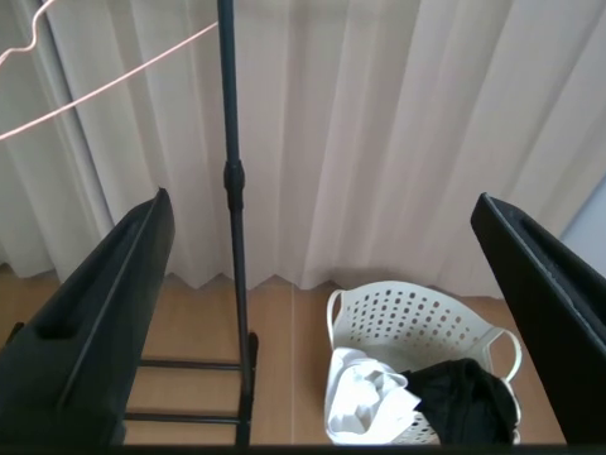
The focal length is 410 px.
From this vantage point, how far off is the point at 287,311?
around 1449 mm
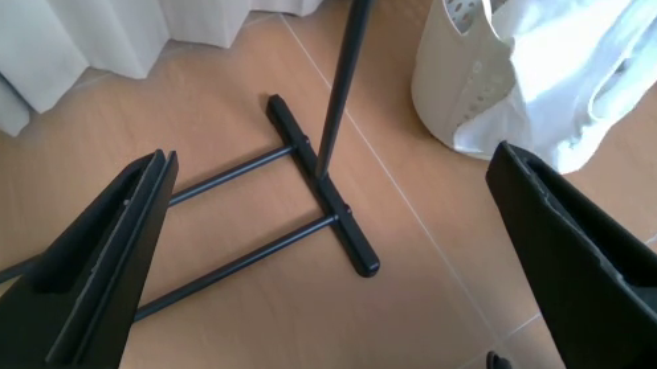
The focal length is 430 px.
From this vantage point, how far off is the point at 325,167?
around 755 mm
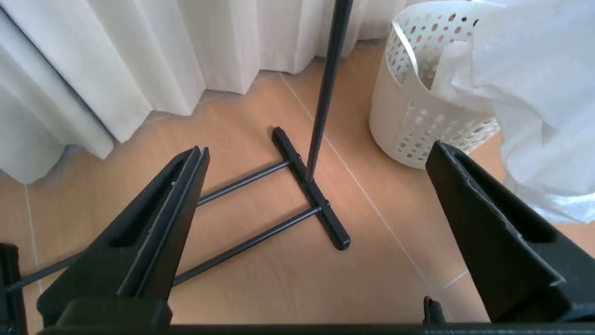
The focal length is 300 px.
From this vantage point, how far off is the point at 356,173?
around 899 mm
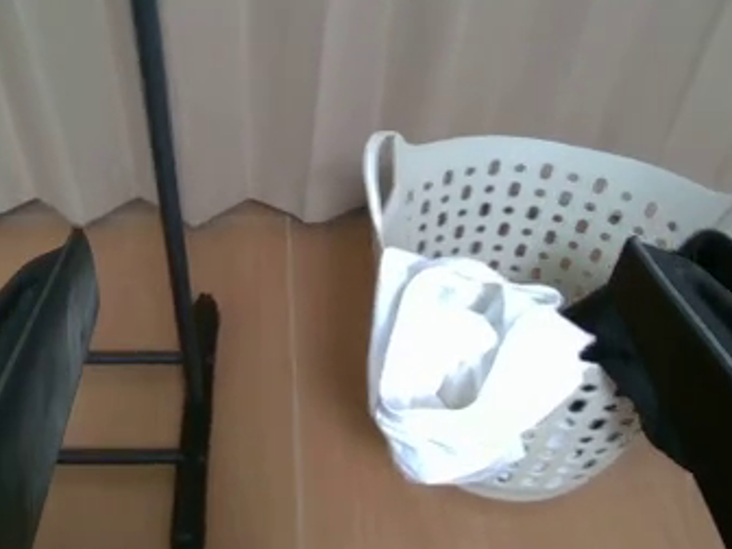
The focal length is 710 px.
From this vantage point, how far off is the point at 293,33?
around 1008 mm
